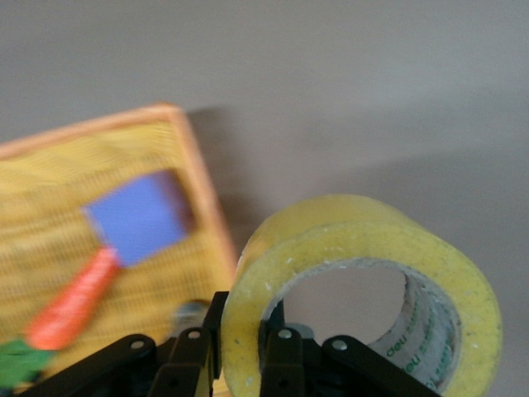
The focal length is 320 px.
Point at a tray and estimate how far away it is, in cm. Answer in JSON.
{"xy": [50, 189], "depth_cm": 31.8}
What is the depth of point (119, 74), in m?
0.30
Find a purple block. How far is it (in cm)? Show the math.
Location: (135, 217)
Opposite edges: (102, 239), (179, 196)
Size in the image = √((179 - 102)² + (239 - 196)²) = 88 px
True size ≈ 7.2 cm
Depth = focal length · true size / size in the image = 320 · 7.2 / 88 = 26.2 cm
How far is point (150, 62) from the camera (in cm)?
30.0
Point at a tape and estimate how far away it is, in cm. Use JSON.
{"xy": [364, 239], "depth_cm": 11.7}
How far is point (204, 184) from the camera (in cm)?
25.9
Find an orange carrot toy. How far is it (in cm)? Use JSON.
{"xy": [74, 301], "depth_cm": 30.7}
